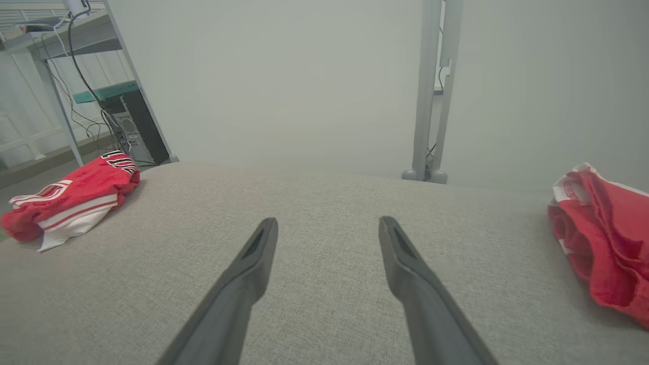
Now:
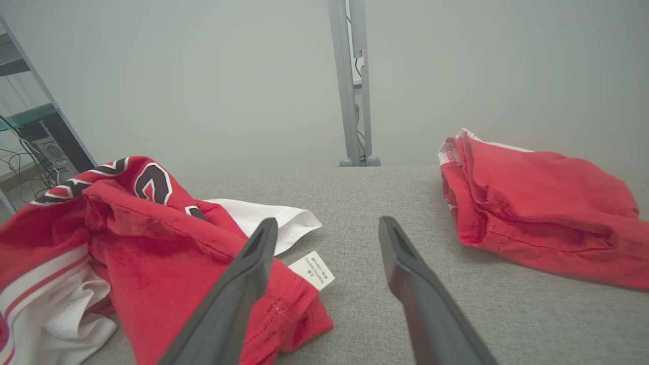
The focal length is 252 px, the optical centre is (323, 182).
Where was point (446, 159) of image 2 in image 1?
[564, 195]
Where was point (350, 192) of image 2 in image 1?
[438, 213]
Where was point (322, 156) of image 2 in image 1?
[384, 163]
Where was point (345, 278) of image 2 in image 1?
hidden
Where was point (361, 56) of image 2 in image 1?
[448, 65]
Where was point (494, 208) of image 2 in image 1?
[644, 268]
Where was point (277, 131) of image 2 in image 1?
[342, 132]
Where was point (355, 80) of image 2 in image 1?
[435, 87]
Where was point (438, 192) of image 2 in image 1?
[545, 230]
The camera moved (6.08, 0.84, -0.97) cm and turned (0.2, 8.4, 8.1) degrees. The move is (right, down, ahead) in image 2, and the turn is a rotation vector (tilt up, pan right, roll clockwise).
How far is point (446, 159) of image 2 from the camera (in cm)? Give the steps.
Same point in image 1: (564, 195)
Lens distortion: too large to triangulate
Depth by eye ≈ 27.7 cm
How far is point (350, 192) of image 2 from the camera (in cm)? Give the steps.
Same point in image 1: (438, 213)
Lens distortion: small
Without the rotation = (438, 213) rotated by (-0.2, -8.4, -8.1) degrees = (399, 199)
Parallax in x = 399 - 350 = 49 px
Pixels from centre = 399 - 323 = 76 px
Depth = (focal length * move right - pixels from centre * move ahead) / parallax = (252 * 6.08 - 76 * (-0.97)) / 49 = (1532.16 - (-73.72)) / 49 = 1605.88 / 49 = 32.8 cm
